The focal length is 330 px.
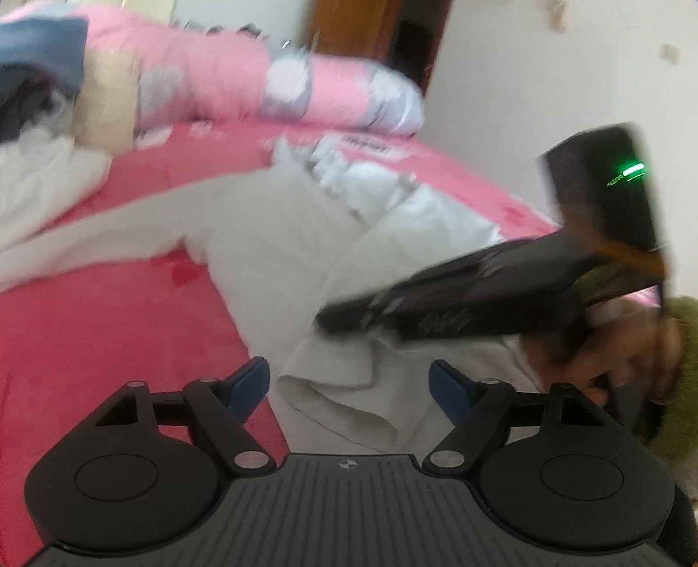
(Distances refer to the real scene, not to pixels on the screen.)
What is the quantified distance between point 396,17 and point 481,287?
3130 mm

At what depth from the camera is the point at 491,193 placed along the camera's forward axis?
730mm

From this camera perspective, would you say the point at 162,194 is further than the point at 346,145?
No

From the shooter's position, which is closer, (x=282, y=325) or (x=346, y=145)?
(x=282, y=325)

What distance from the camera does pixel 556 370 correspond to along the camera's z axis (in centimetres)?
15.5

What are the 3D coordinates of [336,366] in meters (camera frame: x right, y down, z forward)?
(-0.007, 0.047, 0.182)

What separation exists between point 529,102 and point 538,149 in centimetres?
26.7

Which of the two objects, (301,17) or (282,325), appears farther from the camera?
(301,17)

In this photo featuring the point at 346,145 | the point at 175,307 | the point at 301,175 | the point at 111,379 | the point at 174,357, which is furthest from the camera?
the point at 346,145

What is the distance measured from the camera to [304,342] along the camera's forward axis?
0.656 feet

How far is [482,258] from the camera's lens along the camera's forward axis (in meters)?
0.196

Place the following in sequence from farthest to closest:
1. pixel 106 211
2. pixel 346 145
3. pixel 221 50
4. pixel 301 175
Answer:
pixel 346 145 → pixel 221 50 → pixel 301 175 → pixel 106 211

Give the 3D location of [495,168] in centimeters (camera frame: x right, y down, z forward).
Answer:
(79.6, -63.0, 160.0)

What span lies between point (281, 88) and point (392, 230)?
52.7cm

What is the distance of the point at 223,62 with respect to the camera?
0.540 metres

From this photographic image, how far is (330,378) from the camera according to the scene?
176 mm

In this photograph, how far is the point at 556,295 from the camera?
122 millimetres

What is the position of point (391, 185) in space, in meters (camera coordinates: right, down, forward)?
(0.068, -0.157, 0.514)

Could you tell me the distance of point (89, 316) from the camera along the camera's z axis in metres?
0.180

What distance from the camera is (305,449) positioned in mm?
146

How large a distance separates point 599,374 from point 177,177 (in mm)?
502

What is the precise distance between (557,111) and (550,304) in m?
1.653

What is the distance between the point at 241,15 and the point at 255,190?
7.638 feet
